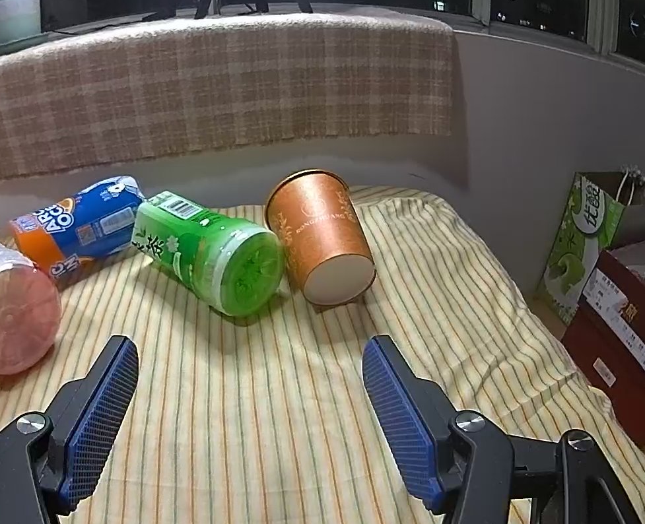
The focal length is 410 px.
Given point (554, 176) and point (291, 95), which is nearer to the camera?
point (291, 95)

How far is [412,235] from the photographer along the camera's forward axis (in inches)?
14.28

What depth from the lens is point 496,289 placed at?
12.53 inches

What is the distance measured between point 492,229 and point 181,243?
18.89 inches

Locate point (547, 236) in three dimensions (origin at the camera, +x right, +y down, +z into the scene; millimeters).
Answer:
(397, -37, 633)

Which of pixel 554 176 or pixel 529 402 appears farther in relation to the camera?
pixel 554 176

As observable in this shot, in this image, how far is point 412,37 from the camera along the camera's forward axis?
14.74 inches

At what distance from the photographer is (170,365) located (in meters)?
0.241

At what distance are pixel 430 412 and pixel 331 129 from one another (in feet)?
1.208

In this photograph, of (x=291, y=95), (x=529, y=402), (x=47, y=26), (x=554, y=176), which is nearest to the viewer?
(x=529, y=402)

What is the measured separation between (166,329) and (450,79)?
38.5 cm

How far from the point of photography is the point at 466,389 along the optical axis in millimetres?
233

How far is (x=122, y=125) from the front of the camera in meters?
0.342

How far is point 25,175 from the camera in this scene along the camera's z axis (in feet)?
1.105

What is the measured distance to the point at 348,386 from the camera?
23.2 cm

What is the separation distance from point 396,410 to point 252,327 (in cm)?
19.2

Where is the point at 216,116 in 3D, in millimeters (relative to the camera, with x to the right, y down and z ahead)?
(-100, -142, 368)

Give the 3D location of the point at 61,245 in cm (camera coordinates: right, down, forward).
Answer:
(-20.4, -1.1, 27.4)

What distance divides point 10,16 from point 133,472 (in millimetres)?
514

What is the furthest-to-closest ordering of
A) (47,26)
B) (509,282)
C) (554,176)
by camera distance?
(47,26) > (554,176) > (509,282)

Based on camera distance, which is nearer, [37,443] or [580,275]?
[37,443]

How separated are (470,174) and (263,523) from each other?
18.82 inches

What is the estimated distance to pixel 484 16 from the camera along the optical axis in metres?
1.104
